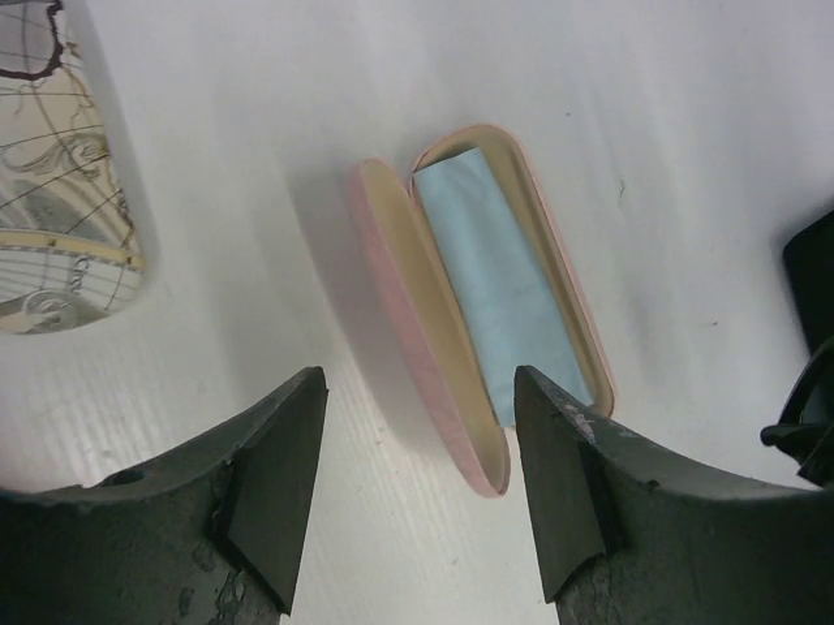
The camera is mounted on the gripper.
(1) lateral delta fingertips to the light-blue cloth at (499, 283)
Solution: About 3.9cm right, I think.
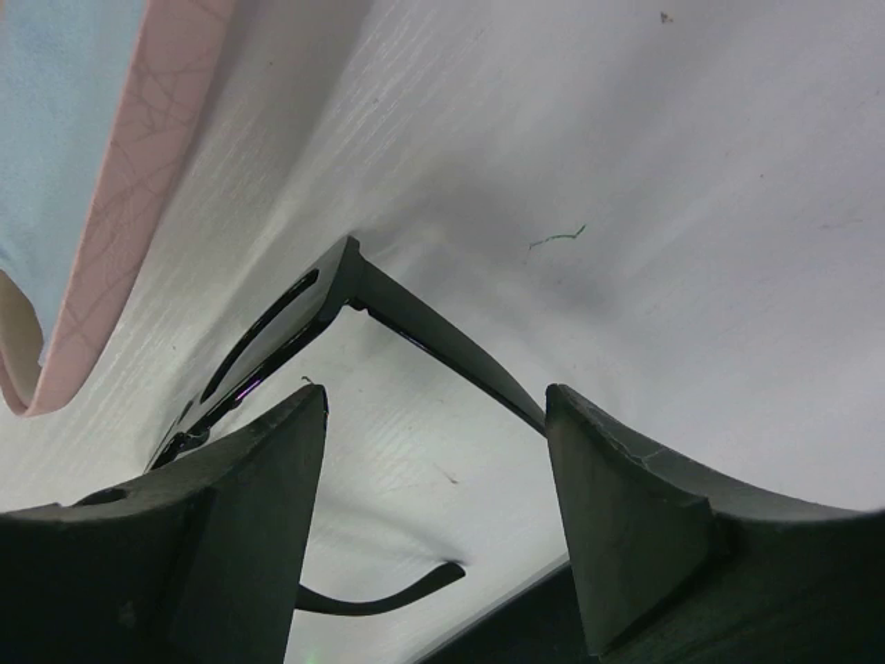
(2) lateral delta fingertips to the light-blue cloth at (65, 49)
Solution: About 7.7cm left, I think.
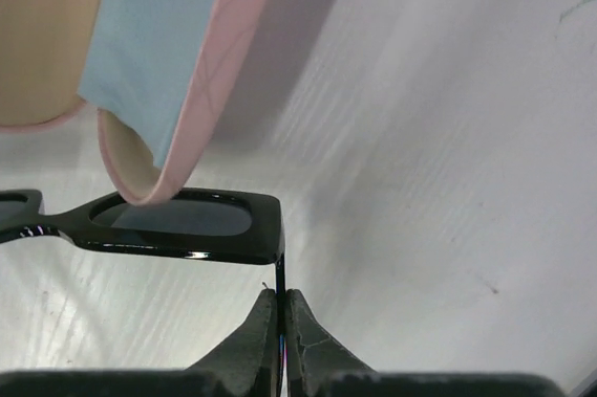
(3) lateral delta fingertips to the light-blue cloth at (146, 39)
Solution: About 4.1cm left, I think.
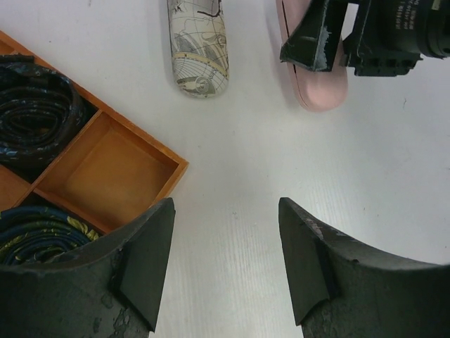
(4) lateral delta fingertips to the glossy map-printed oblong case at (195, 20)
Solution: About 3.1cm left, I think.
